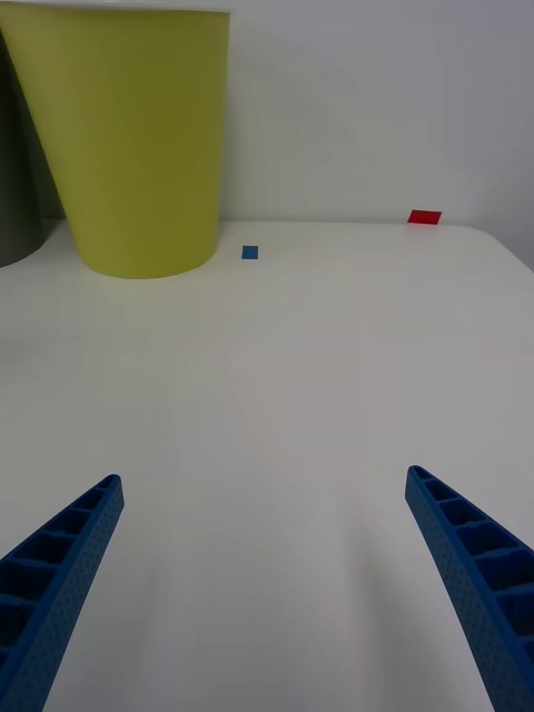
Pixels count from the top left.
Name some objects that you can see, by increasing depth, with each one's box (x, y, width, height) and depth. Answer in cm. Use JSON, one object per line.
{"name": "yellow cup", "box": [0, 2, 229, 276], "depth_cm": 34.8}
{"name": "blue square", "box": [241, 246, 17, 13], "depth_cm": 51.8}
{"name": "red tape piece", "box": [407, 209, 35, 16], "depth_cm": 60.9}

